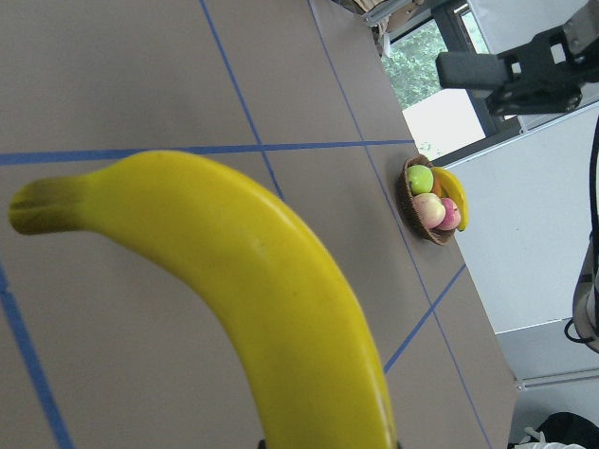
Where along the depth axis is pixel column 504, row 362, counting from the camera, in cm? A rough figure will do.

130

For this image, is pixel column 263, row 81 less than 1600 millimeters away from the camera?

Yes

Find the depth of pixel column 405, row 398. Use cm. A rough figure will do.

75

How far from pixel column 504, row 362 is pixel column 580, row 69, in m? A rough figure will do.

1.21

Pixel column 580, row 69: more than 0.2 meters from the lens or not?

Yes

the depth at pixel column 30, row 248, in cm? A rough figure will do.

34

